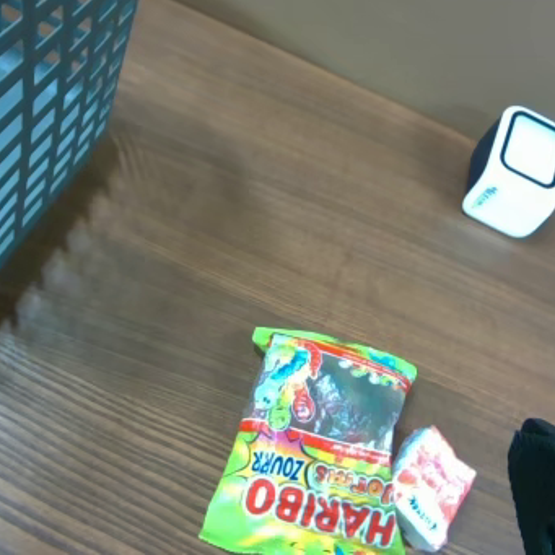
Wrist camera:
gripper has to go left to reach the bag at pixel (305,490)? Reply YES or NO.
NO.
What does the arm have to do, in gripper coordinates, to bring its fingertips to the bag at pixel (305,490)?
Right 0.036 metres; down 0.219 metres; forward 0.178 metres.
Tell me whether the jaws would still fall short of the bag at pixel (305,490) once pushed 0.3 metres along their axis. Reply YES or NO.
NO.
